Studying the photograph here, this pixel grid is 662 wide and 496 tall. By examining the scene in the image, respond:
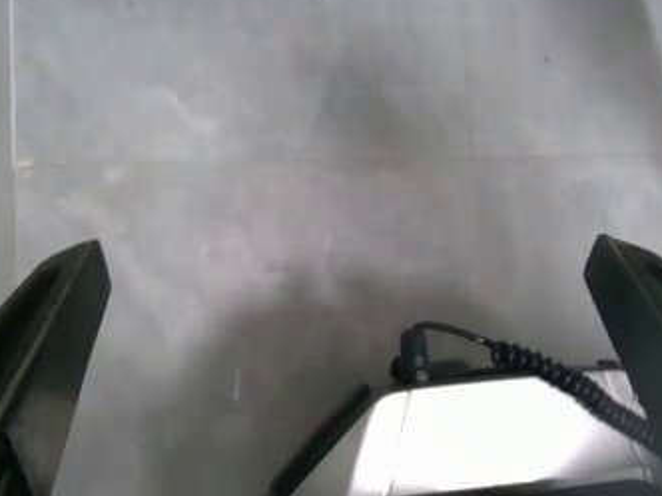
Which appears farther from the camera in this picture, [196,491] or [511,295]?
[511,295]

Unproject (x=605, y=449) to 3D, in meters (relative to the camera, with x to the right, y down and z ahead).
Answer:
(0.231, 0.171, 0.554)

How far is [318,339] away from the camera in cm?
76.2

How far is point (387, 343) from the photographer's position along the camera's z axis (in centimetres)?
77.2

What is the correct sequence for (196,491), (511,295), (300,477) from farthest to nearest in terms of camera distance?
(511,295), (196,491), (300,477)

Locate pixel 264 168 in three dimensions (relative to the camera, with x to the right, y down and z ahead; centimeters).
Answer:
(-8.3, -9.4, 77.9)

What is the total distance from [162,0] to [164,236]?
0.282m

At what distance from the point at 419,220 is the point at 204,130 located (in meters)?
0.279

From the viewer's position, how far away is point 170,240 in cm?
74.6

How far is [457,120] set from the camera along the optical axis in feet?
2.730

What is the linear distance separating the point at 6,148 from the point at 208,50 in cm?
25.6

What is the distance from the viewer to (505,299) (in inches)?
31.88

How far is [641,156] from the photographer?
2.858ft

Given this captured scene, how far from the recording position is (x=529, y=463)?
545 millimetres

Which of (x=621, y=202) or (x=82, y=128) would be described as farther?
(x=621, y=202)

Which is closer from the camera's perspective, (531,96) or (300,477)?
(300,477)

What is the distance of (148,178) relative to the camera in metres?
0.751

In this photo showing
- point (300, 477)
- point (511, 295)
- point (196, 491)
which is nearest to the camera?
point (300, 477)

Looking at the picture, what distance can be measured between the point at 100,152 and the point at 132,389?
273 mm

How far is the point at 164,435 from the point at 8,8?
51.3 centimetres

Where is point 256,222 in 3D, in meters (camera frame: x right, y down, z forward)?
(-0.091, -0.030, 0.769)

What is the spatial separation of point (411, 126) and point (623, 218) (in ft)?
0.977

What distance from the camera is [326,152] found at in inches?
31.36
